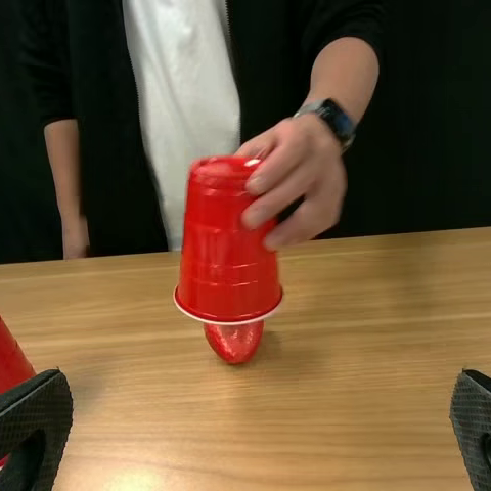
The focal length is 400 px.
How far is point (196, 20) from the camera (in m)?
0.557
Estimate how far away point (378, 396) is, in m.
0.326
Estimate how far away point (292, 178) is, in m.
0.278
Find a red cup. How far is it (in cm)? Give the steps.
Pixel: (228, 286)
Edges: (182, 247), (277, 258)
Apparent size = √((277 − 182)² + (258 − 247)²) = 96 px
Real size ≈ 7.3 cm
Depth = focal length × real size ÷ apparent size = 400 × 7.3 ÷ 96 = 30.4 cm
